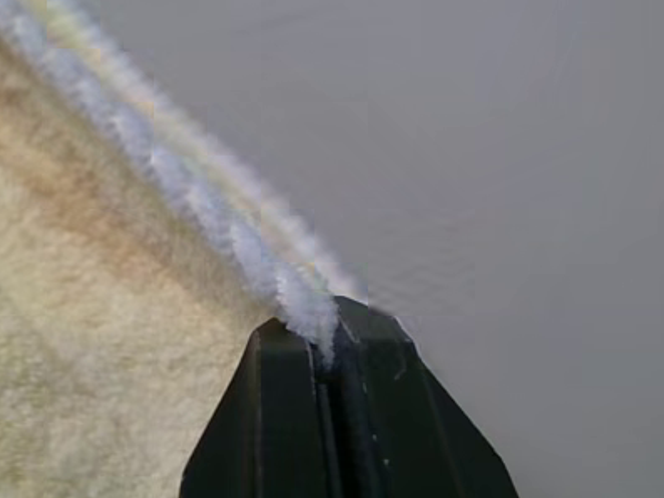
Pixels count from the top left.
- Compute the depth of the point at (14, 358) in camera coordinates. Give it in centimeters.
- Looks like 11.0 centimeters.
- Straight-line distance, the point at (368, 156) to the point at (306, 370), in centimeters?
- It's about 14.6 centimeters.
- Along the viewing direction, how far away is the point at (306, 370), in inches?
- Close to 2.9 inches.
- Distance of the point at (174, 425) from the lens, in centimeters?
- The depth is 10.5 centimeters.
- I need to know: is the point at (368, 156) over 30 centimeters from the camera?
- nope
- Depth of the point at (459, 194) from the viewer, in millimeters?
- 214 millimeters or so.
